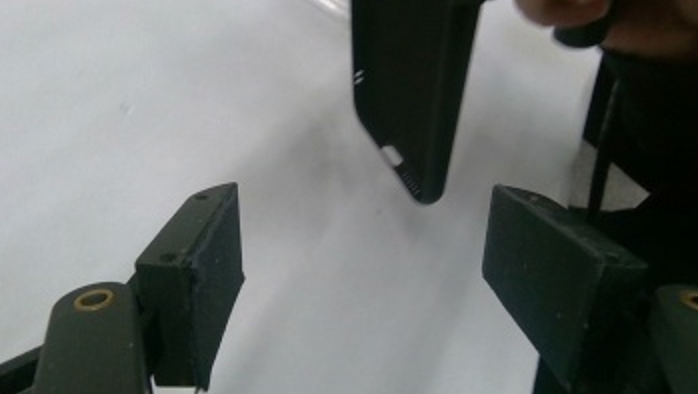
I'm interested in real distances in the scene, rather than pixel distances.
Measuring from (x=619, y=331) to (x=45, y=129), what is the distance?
21.8cm

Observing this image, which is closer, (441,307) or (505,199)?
(505,199)

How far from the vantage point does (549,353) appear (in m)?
0.09

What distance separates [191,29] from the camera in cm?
25.1

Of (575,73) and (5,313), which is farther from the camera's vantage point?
(575,73)

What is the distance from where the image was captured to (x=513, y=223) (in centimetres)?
9.7

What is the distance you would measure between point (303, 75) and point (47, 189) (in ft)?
0.51

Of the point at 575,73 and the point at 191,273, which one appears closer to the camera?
the point at 191,273

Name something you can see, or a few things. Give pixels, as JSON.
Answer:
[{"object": "case", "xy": [411, 69]}]

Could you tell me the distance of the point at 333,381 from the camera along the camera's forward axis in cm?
18.4

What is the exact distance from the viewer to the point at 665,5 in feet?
0.67

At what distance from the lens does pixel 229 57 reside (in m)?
0.25

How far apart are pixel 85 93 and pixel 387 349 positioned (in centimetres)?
18.9

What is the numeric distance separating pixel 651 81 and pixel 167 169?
253mm

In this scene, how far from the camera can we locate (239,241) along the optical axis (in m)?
0.10

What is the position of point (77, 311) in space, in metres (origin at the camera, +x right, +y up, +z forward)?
(-0.042, -0.017, 0.063)

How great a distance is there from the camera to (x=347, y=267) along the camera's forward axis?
21.5cm

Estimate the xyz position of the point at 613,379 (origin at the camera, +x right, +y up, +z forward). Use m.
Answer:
(0.046, -0.032, 0.078)
